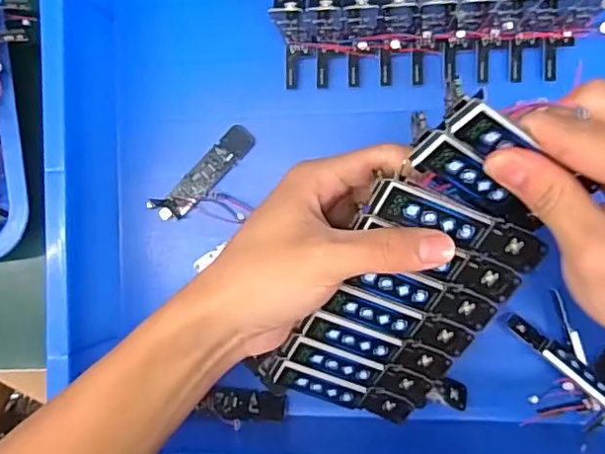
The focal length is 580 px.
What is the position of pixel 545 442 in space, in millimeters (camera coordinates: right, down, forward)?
(157, 140, 382)

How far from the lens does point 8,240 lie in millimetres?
394

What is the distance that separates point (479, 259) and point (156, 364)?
164 mm

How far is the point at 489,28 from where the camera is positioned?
1.127 feet

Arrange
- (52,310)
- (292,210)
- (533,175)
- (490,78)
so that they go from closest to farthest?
(533,175) < (292,210) < (52,310) < (490,78)

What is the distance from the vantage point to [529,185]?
242 millimetres

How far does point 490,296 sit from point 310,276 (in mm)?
94

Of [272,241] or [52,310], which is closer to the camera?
[272,241]

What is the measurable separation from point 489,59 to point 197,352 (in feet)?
0.85

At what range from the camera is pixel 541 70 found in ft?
1.23

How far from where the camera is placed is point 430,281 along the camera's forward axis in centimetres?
28.2

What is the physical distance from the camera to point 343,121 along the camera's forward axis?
15.59 inches

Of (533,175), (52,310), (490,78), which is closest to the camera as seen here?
(533,175)

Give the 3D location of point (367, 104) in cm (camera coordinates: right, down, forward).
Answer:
(4.3, -8.2, 39.1)

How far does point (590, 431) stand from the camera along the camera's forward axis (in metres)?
0.36

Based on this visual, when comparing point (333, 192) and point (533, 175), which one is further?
point (333, 192)

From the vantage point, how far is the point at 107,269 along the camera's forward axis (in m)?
0.40

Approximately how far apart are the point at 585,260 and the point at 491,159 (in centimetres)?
5.4

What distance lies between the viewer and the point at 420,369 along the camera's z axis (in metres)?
0.32

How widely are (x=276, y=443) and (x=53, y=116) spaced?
25.2 cm

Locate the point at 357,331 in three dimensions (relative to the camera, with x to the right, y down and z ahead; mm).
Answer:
(28, 54, 302)

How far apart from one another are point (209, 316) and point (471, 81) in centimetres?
23.1

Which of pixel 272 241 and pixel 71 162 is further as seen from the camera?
pixel 71 162
